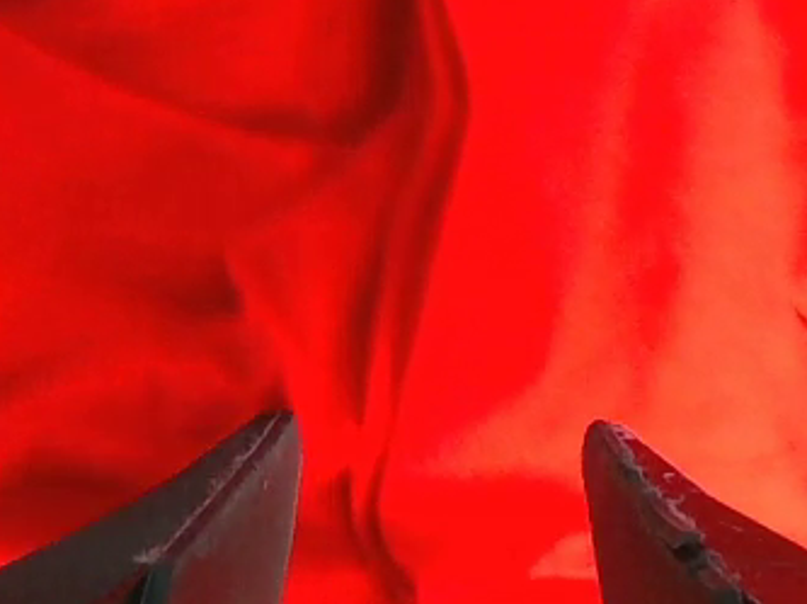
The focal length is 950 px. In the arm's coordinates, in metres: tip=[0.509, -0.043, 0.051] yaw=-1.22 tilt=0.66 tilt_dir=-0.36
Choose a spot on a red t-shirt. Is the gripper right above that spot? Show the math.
Red t-shirt: at (687, 90)
Going straight down, the gripper lands at: (388, 386)
Offset right in the image: about 0.060 m
Offset up in the image: about 0.047 m
Image right, in the arm's axes = (cos(yaw), sin(yaw)) = (cos(-1.22), sin(-1.22)) = (0.344, -0.939)
Image up, in the arm's axes = (-sin(yaw), cos(yaw)) = (0.939, 0.344)
Move = offset right * image right + offset up * image up = 0.060 * (0.344, -0.939) + 0.047 * (0.939, 0.344) = (0.065, -0.040) m
Target = tip + move = (0.509, -0.043) + (0.065, -0.040) = (0.574, -0.083) m
Length of the move = sqrt(0.065^2 + (-0.040)^2) = 0.076 m
Lined up (within 0.02 m)? 0.076 >= 0.02, so no
